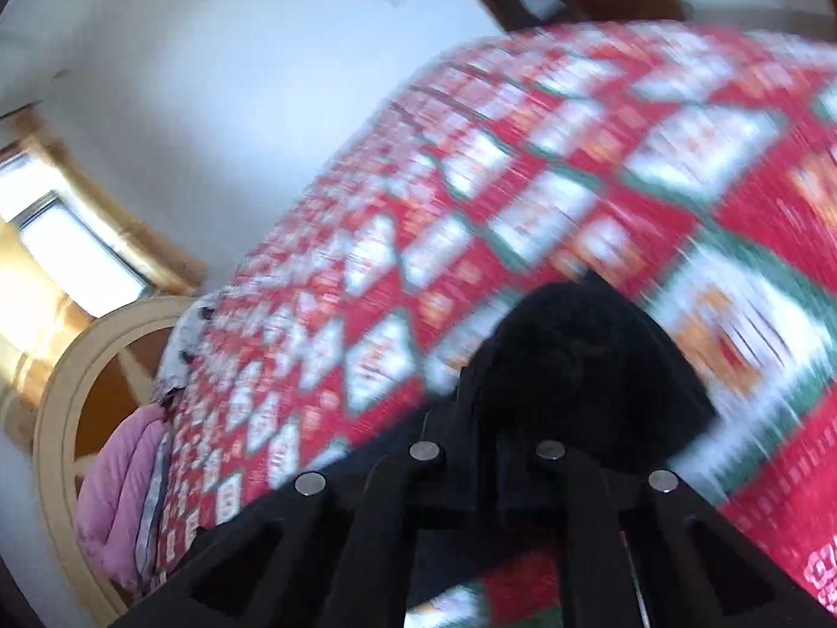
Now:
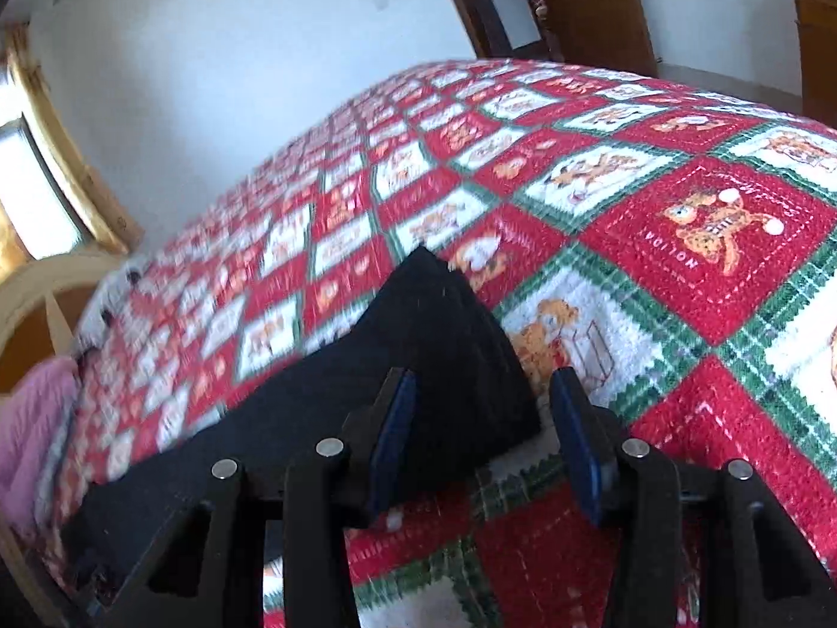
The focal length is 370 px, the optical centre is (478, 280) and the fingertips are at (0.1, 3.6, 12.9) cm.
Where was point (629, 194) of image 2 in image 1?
[745, 163]
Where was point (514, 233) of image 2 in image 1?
[636, 218]
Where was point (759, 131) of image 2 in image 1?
out of view
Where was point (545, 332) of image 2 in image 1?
[704, 323]
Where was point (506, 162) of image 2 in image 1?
[594, 141]
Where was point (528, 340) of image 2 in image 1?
[689, 334]
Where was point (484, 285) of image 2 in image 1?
[623, 280]
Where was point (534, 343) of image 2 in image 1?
[696, 336]
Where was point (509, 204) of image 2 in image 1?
[618, 186]
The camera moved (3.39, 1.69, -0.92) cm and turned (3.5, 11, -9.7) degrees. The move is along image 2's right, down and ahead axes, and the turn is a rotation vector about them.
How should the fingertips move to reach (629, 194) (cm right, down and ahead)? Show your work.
Match in image 1: (745, 163)
Lens distortion: too large to triangulate
Depth ≈ 18.0 cm
Right of the camera ≈ 8.0 cm
Down from the camera ≈ -4.5 cm
Offset = (right, down, depth) − fingertips = (8.0, -4.5, 18.0) − (0.1, 3.6, 12.9) = (7.9, -8.1, 5.1) cm
Would the fingertips close on that exact spot? no
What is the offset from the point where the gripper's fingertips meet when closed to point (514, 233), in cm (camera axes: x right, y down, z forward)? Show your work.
Match in image 1: (636, 218)
Lens distortion: too large to triangulate
Depth ≈ 22.4 cm
Right of the camera = (x − centre x) × depth ÷ focal length = (514 − 478) × 22.4 ÷ 370 = 2.2 cm
Down from the camera = (y − centre y) × depth ÷ focal length = (233 − 280) × 22.4 ÷ 370 = -2.8 cm
Offset = (right, down, depth) − fingertips = (2.2, -2.8, 22.4) − (0.1, 3.6, 12.9) = (2.1, -6.4, 9.5) cm
Would the fingertips close on that exact spot? no
